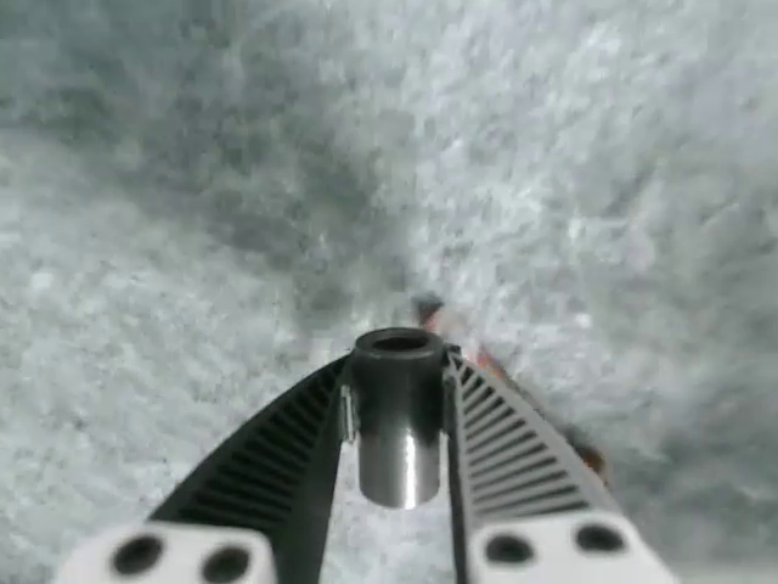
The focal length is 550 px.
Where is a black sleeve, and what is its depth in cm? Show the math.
Position in the image: (398, 426)
Edges: (390, 507), (394, 327)
Apparent size = √((394 − 390)² + (507 − 327)²) = 180 px
Actual size ≈ 3.8 cm
Distance from the camera = focal length × actual size / apparent size = 550 × 3.8 / 180 = 11.6 cm
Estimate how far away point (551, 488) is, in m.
0.082
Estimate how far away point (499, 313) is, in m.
0.149
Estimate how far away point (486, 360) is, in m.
0.152
